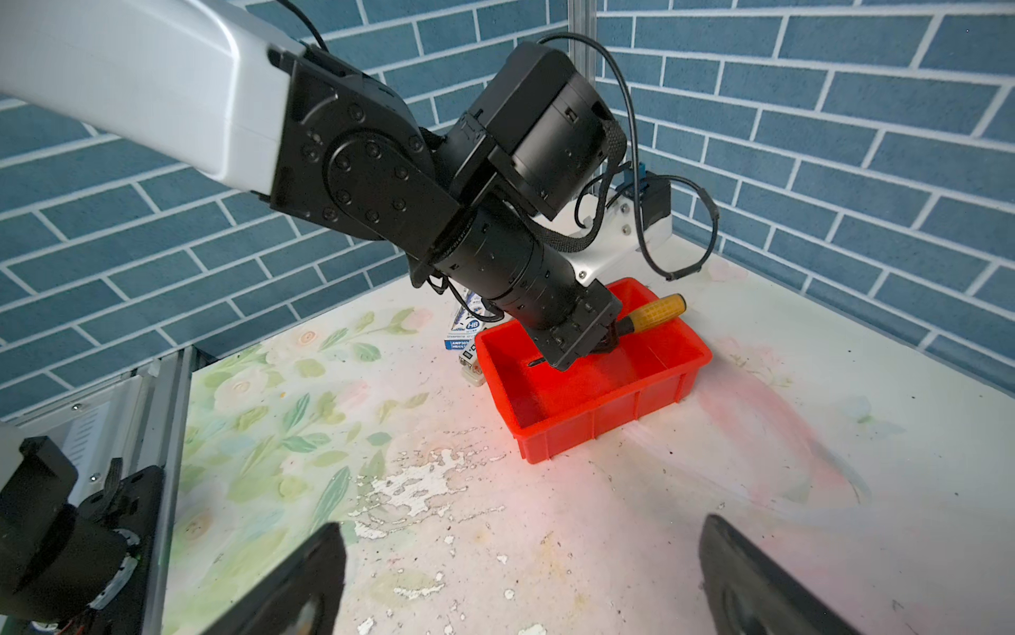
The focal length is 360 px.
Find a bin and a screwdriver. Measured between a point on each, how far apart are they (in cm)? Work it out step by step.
Bin: at (604, 406), depth ≈ 31.5 cm
Screwdriver: at (656, 313), depth ≈ 34.5 cm
Difference in the image plane ≈ 9.7 cm
Depth difference = 34.5 - 31.5 = 3.0 cm
Total distance = √(difference in the image plane² + depth difference²) = √(9.7² + 3.0²) = 10.2 cm
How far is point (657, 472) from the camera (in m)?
0.321
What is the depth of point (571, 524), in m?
0.301
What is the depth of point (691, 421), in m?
0.352
